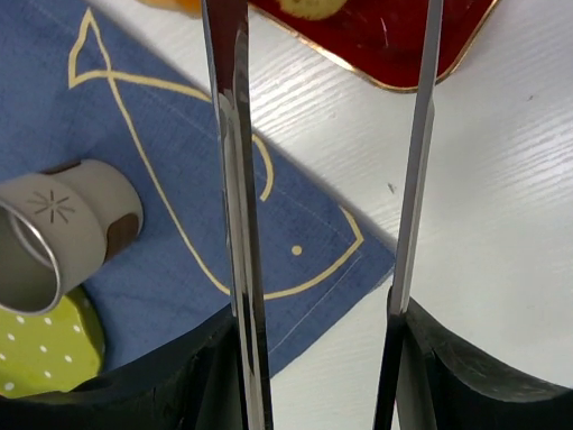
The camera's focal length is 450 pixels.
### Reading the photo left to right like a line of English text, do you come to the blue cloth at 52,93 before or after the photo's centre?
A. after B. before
B

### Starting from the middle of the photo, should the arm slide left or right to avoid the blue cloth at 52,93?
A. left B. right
B

